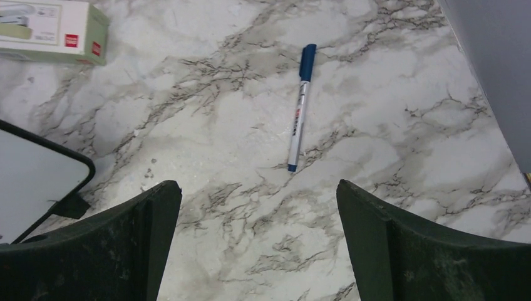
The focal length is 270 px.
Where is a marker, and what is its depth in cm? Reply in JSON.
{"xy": [309, 51], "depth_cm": 29.7}
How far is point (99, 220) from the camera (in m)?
0.086
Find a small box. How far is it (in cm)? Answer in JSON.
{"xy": [52, 29], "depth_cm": 26.9}
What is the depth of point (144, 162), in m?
0.304
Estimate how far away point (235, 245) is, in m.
0.305
